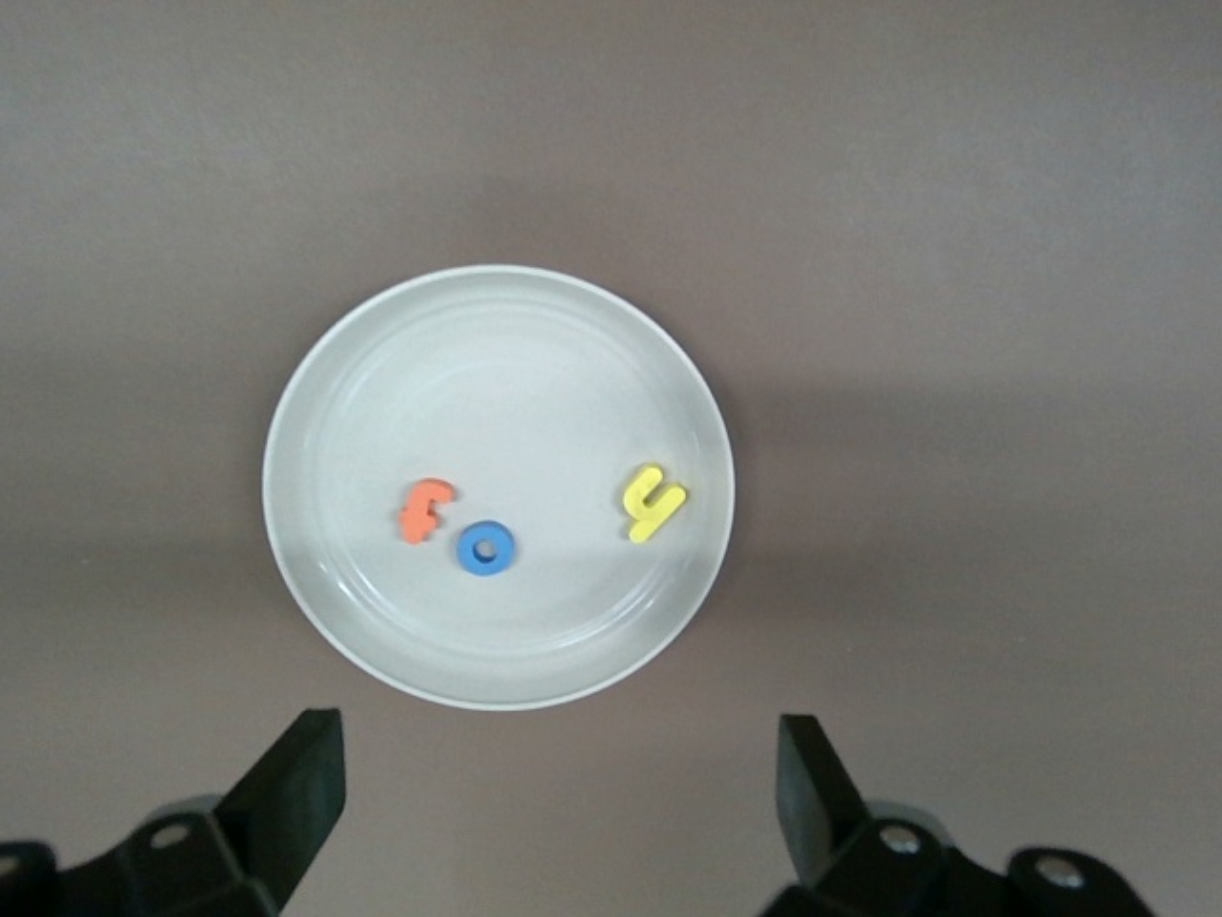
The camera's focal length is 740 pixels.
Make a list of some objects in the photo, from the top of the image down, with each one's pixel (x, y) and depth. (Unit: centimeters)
white plate: [447, 469], 33.0 cm
blue letter o: [485, 549], 34.0 cm

